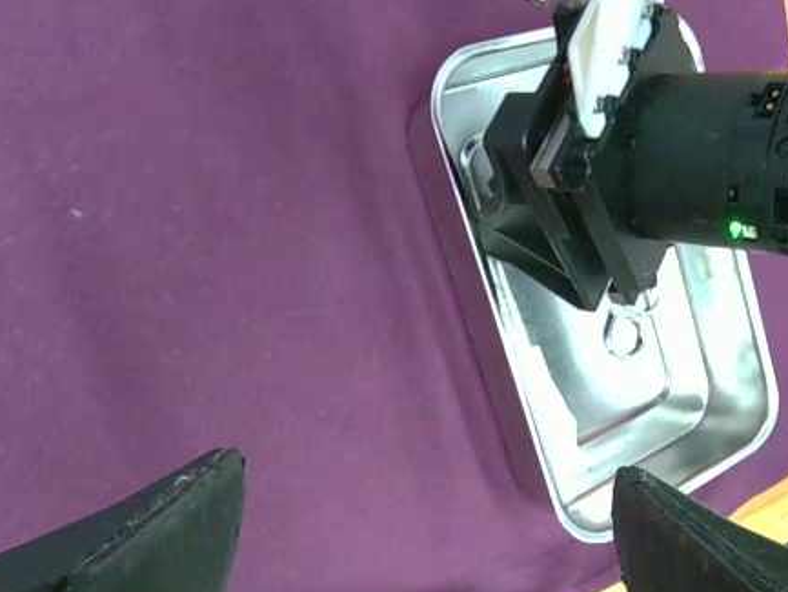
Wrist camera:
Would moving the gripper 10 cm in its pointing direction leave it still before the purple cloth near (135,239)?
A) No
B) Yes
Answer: B
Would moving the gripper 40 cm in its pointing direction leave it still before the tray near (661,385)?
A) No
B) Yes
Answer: A
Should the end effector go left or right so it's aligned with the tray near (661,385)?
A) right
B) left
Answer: A
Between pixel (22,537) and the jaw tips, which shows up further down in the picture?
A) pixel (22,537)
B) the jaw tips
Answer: A
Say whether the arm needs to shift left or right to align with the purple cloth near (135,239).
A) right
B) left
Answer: B
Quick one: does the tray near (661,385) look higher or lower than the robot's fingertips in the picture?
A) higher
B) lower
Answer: A
